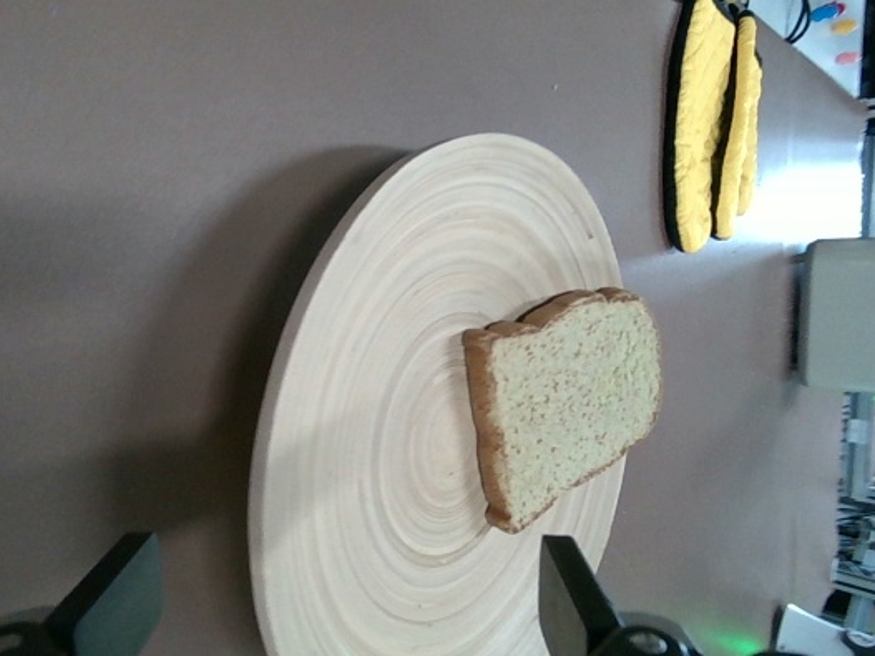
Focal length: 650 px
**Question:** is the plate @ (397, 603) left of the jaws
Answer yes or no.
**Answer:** no

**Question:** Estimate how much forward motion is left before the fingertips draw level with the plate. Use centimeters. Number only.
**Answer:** 13.6

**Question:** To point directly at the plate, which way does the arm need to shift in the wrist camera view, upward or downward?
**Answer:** down

